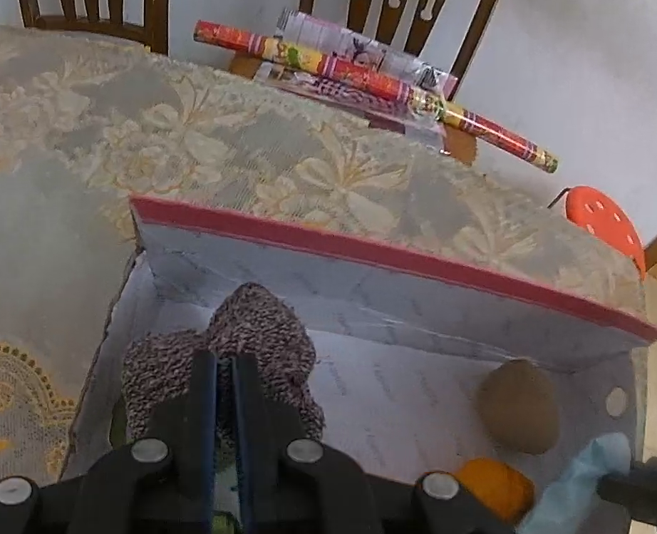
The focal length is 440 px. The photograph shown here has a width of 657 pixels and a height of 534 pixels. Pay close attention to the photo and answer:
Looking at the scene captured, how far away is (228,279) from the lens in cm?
19.6

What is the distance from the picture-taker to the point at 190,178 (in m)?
0.269

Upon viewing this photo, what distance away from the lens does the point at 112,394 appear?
16.8 centimetres

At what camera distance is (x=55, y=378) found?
0.615 ft

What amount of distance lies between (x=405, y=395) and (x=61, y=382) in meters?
0.182

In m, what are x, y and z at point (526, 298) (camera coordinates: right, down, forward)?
(0.089, 0.014, 0.179)

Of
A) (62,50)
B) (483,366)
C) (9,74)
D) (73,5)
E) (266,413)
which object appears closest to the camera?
(266,413)

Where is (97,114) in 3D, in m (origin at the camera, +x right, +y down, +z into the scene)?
(-0.168, -0.116, 0.278)

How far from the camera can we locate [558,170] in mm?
1062

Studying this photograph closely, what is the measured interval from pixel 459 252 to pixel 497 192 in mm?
79

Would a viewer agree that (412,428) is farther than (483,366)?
No

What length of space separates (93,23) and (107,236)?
77.6 cm

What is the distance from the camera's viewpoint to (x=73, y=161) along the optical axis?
253 millimetres

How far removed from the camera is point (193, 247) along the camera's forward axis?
172 mm

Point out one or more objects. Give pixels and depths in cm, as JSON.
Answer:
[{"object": "brown-grey knitted cloth", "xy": [257, 328], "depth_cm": 14.0}]

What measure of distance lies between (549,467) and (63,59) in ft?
1.597

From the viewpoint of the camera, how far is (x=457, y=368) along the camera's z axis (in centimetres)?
24.4

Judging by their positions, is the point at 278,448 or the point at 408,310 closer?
the point at 278,448
